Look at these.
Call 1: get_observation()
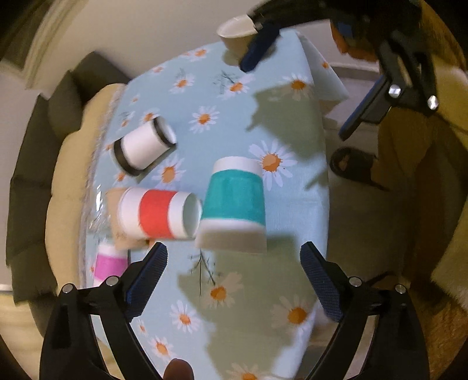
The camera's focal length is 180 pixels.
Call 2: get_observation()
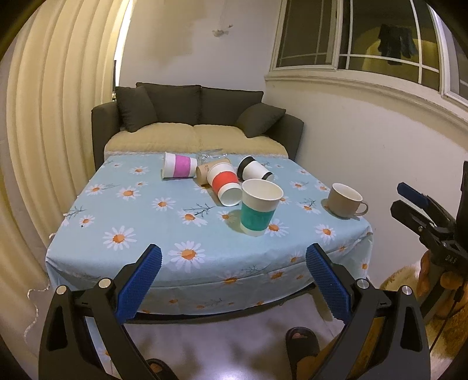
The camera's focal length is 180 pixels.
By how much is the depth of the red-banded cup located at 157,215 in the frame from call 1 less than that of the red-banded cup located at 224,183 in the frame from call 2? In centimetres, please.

21.0 cm

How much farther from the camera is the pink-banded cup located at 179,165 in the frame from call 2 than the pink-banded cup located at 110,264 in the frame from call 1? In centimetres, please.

24.3 cm

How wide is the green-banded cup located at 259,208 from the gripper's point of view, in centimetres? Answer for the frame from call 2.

6.0 cm

